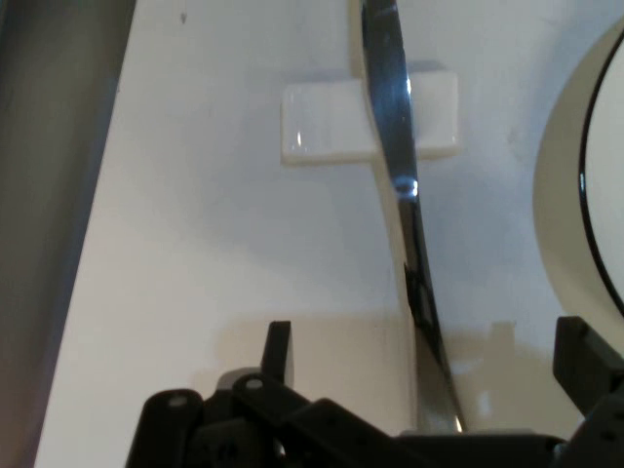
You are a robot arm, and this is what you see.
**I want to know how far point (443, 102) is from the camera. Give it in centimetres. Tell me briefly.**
Looks like 23.5 centimetres.

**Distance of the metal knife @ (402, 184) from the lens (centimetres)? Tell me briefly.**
The metal knife @ (402, 184) sits about 24.9 centimetres away.

